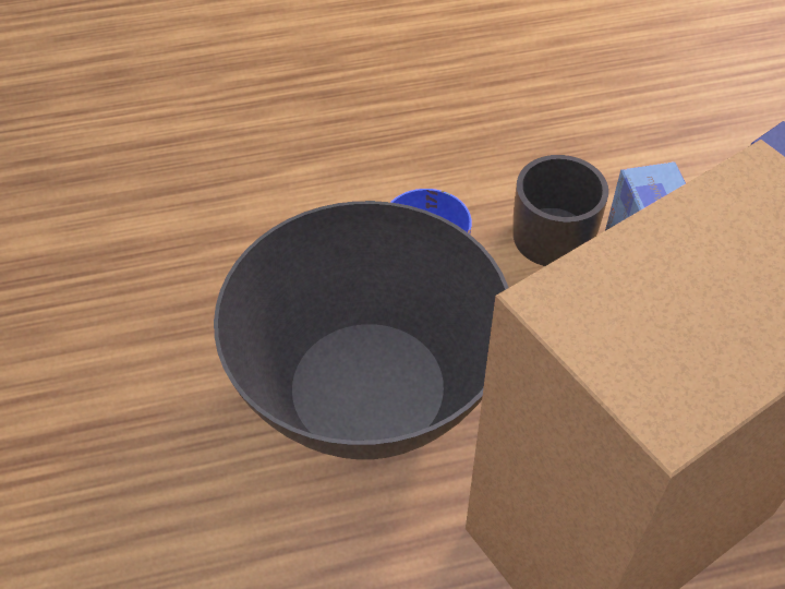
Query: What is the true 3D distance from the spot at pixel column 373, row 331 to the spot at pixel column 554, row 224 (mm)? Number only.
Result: 109
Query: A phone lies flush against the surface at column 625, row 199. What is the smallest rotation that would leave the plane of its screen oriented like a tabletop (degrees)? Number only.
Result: 90
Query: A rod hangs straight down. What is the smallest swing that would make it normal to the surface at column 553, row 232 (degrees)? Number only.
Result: 89
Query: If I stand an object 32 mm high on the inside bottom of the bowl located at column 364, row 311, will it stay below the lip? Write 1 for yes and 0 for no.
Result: 1
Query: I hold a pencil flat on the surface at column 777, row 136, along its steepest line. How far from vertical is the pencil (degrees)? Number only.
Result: 90
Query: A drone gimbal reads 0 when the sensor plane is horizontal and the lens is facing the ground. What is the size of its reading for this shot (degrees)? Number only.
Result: 37
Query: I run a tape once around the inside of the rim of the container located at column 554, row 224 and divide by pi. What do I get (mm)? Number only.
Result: 42
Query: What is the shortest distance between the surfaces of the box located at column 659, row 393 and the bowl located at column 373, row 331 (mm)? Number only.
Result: 18
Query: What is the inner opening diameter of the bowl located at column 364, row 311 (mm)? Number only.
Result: 128
